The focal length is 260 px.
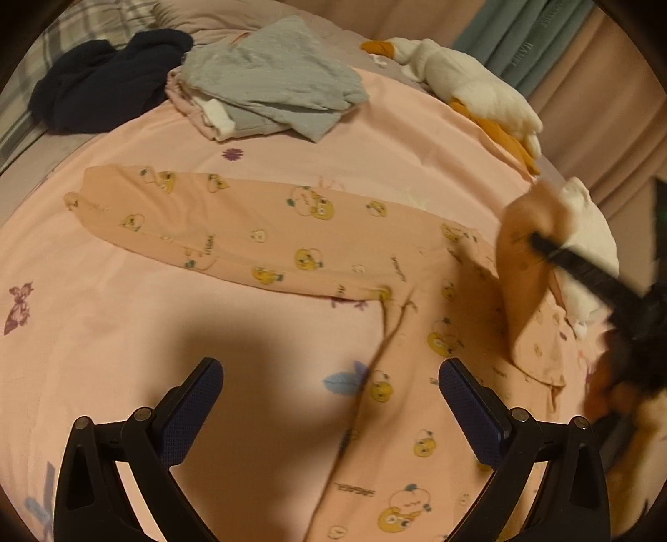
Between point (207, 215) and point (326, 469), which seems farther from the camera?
point (207, 215)

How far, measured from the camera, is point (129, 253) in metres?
0.17

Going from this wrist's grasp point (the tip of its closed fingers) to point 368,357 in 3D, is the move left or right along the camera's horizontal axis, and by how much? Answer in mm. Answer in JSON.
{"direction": "right", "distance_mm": 31}

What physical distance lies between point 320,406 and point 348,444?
1.43 inches

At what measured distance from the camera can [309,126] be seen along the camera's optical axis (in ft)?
1.00

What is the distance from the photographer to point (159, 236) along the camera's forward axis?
7.34 inches

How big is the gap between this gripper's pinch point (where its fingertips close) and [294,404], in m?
0.07

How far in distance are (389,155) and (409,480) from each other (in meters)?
0.42

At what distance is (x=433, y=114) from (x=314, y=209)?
31.7 cm

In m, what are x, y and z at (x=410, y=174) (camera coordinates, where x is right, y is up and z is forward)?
(0.123, 0.175, 0.362)

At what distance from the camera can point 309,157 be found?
11.73 inches

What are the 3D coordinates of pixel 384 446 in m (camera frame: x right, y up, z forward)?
(0.040, -0.125, 0.170)

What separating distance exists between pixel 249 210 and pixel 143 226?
0.10m

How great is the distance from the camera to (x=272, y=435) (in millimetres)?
155

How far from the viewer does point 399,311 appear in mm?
236

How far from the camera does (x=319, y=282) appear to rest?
0.22 metres

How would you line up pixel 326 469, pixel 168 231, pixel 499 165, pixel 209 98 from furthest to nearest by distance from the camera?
pixel 499 165
pixel 209 98
pixel 168 231
pixel 326 469

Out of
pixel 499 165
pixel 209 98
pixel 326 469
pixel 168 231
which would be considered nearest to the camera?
pixel 326 469

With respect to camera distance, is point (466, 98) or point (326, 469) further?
point (466, 98)

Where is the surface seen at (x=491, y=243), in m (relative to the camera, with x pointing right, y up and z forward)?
(0.259, 0.069, 0.357)

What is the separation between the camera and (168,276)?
17.7 centimetres

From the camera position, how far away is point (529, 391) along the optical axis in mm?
250

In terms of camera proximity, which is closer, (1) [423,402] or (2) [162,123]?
(1) [423,402]

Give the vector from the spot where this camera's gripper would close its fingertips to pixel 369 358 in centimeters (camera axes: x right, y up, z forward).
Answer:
(3.1, -2.6, 7.6)

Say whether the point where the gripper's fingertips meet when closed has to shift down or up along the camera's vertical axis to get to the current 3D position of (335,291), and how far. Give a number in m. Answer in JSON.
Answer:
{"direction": "up", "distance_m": 0.030}

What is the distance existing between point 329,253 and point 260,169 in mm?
130

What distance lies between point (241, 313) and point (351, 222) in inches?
5.89
